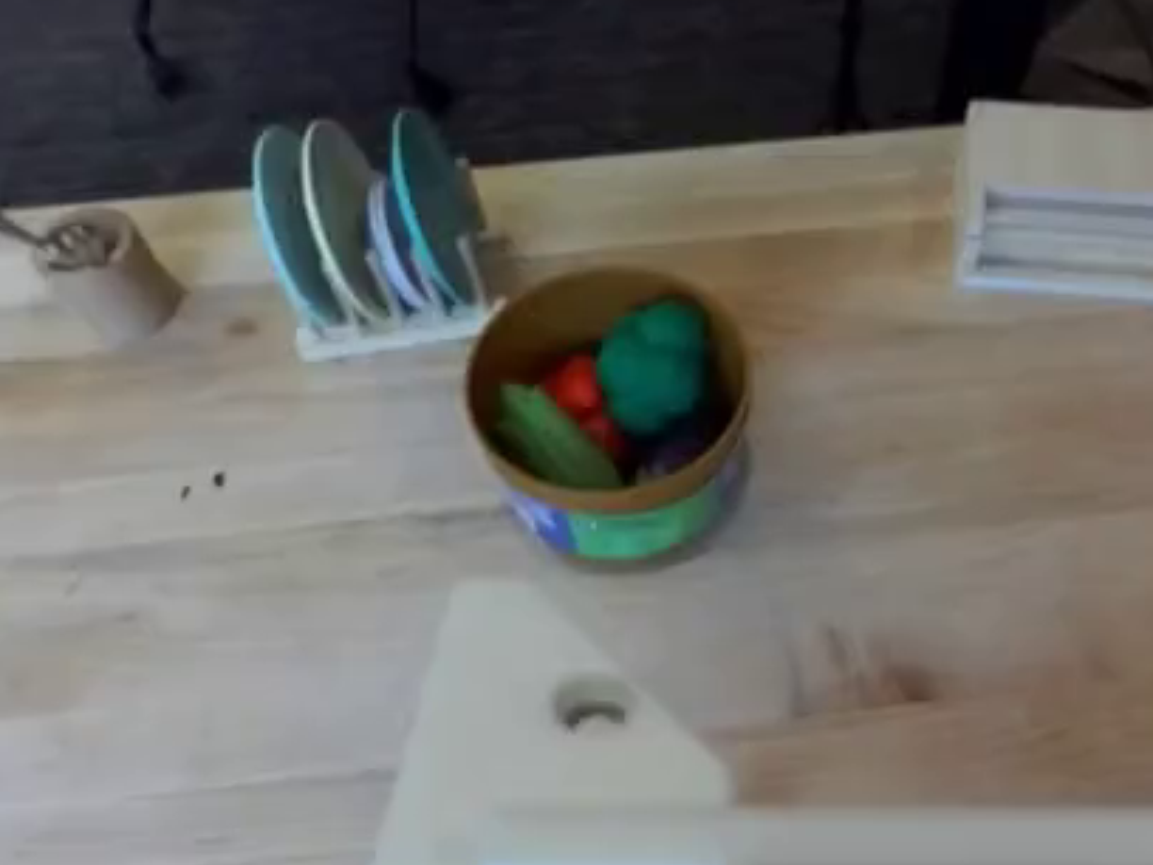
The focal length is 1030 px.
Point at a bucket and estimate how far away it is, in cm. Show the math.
Pixel: (640, 524)
Edges: (608, 269), (608, 563)
Apparent span = 563 - 269 = 294 px
Real span ≈ 15.2 cm
Depth = focal length * real span / apparent span = 1030 * 15.2 / 294 = 53.3 cm
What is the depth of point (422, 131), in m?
0.59
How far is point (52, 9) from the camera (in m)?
2.25
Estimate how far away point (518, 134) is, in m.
2.06
